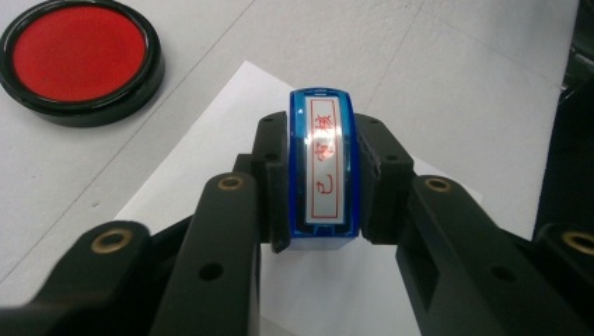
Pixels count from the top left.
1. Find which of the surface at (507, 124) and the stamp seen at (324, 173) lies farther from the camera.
The surface at (507, 124).
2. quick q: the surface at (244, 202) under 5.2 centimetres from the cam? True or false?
False.
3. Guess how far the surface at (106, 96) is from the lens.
13.6 centimetres.
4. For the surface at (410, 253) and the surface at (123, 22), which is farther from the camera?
The surface at (123, 22).
